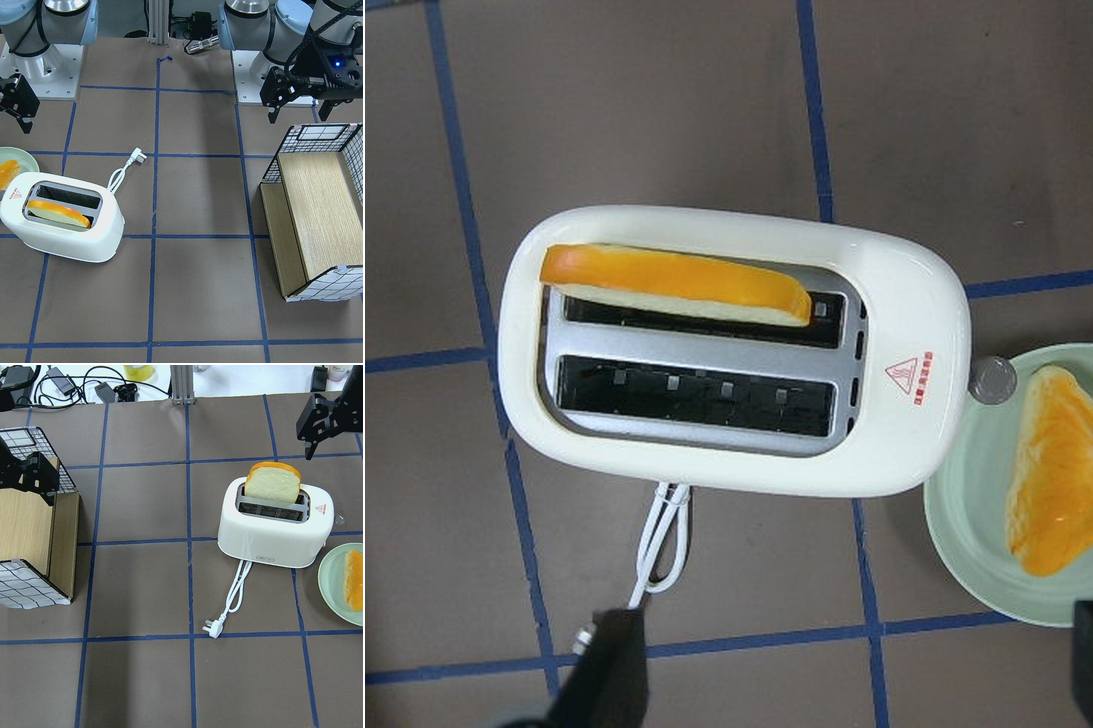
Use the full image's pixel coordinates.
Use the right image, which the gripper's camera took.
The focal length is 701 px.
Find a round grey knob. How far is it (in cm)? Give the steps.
Location: (992, 379)
Opposite edges: (992, 357), (992, 406)
Apparent size = 406 − 357 = 49 px
Real size ≈ 2.4 cm
Distance from the camera = focal length × real size ÷ apparent size = 701 × 2.4 ÷ 49 = 34.3 cm
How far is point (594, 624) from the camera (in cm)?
52.6
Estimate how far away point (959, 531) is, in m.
0.497
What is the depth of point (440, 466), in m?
0.511
